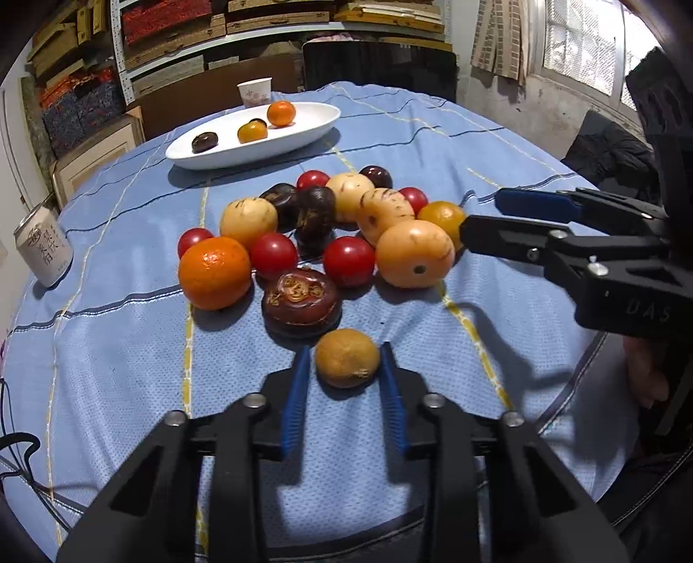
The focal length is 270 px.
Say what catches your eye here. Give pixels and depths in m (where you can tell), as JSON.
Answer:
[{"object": "small yellow-brown fruit", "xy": [348, 356], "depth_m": 0.106}, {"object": "drink can", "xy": [43, 246]}]

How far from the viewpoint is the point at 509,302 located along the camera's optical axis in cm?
14.3

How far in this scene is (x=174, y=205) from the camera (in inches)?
9.40

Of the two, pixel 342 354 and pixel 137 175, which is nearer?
pixel 342 354

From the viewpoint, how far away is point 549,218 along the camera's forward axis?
126 millimetres

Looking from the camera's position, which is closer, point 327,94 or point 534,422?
point 534,422

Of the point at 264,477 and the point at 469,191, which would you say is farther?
the point at 469,191

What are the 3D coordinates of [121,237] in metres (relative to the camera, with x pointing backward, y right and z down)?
(-0.211, -0.239, -0.053)

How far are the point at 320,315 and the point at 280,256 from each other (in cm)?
4.6

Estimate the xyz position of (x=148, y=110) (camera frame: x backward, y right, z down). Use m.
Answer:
(-0.827, -0.956, -0.865)

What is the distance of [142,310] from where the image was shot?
0.151m

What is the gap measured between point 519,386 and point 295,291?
12.6 cm

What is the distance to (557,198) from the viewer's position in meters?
0.116

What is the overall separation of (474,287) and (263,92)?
21.07 inches

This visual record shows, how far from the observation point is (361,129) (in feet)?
1.165

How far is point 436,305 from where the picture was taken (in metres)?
0.146

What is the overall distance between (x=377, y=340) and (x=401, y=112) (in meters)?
0.469

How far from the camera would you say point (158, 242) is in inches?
7.81
